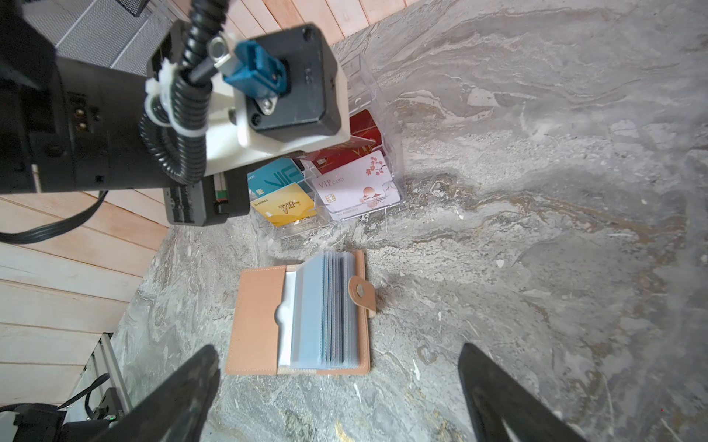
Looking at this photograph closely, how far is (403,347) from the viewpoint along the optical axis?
20.1 cm

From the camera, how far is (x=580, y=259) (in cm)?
16.0

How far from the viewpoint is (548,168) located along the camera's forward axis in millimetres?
192

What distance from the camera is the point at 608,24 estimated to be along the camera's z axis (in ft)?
0.685

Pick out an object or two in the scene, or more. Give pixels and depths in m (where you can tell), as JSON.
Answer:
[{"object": "acrylic stand", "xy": [382, 126]}, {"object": "tan card holder", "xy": [256, 318], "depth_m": 0.275}]

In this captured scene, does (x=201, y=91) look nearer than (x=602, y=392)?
Yes

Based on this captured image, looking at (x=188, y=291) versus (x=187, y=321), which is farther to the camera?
(x=188, y=291)

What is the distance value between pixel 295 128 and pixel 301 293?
19.9cm

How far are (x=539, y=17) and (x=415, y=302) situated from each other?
0.296m

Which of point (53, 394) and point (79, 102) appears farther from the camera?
point (53, 394)

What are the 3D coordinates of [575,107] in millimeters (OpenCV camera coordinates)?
(191, -82, 198)

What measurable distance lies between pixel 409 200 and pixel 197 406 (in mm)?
222

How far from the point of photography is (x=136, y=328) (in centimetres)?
51.2

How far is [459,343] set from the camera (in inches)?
7.09

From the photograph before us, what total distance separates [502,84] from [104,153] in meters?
0.315

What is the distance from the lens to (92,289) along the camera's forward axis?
60.0 centimetres

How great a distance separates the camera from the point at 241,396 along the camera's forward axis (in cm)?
27.8

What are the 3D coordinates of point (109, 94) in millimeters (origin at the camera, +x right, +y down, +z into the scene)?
(-102, -51, 111)
